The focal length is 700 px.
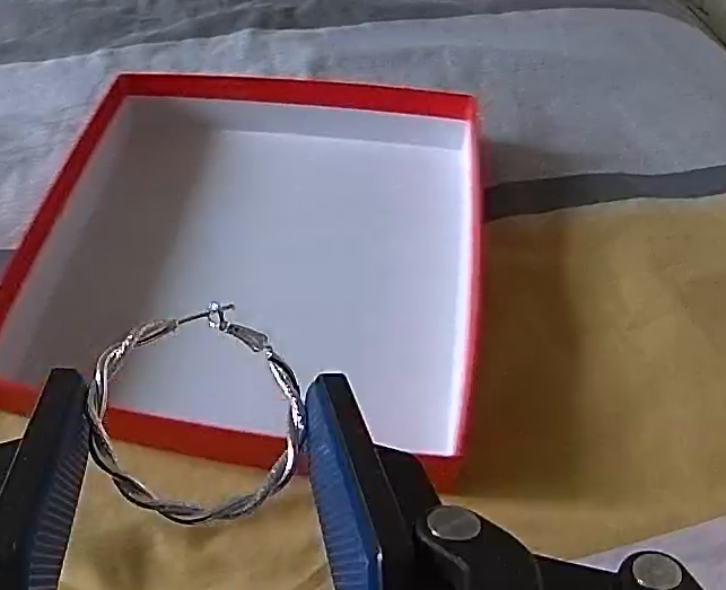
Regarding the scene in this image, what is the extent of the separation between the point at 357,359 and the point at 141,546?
123 millimetres

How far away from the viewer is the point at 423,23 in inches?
18.99

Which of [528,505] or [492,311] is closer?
[528,505]

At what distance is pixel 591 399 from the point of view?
0.298 metres

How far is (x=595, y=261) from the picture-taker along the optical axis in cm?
34.4

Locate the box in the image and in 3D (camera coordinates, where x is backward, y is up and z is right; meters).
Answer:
[273,257], at (-0.345, 0.018, -0.044)

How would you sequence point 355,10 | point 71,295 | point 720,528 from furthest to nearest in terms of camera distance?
point 355,10, point 71,295, point 720,528

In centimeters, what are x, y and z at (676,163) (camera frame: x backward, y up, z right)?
(-39.9, 7.4, 19.9)

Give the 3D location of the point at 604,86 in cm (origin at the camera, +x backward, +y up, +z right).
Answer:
(-44.4, 13.5, 17.1)

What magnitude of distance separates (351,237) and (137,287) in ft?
0.362

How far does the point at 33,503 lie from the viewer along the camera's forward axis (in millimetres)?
77

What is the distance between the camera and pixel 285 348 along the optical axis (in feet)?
1.032

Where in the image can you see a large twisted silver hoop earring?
(200, 505)

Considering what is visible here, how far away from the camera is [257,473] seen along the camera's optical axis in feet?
0.901

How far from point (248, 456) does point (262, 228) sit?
0.135 m

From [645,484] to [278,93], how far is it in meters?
0.275

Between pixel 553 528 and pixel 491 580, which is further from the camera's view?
pixel 553 528

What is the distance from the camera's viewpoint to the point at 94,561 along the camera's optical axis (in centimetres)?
24.3

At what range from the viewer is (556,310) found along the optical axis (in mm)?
326
